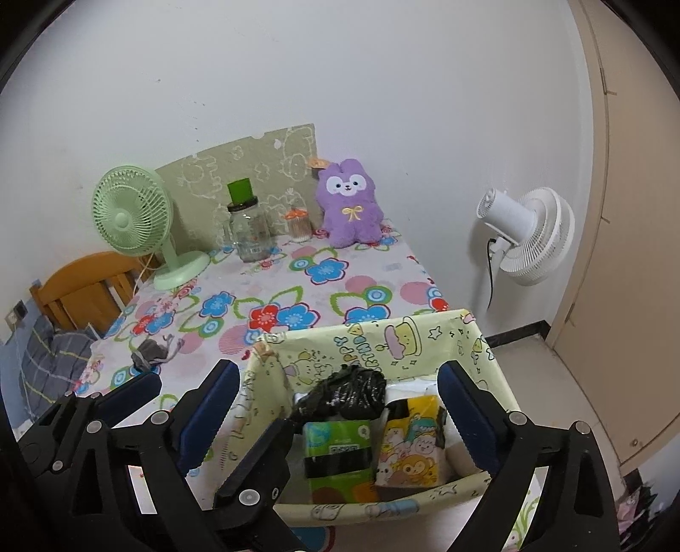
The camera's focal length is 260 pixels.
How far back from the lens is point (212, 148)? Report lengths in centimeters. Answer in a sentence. Its depth is about 54.3 cm.
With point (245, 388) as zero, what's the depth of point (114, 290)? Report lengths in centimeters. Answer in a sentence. Point (114, 290) is farther by 52.1 cm.
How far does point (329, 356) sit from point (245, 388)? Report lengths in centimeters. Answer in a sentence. It comes to 8.3 cm.
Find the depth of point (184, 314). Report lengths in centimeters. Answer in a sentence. The camera is 44.8 cm from point (184, 314).
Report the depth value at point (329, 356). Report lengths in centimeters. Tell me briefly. Somewhere near 23.3 cm.
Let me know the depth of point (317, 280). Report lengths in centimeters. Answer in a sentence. The camera is 47.5 cm from point (317, 280).
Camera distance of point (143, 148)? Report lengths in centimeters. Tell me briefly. About 49.5 cm.
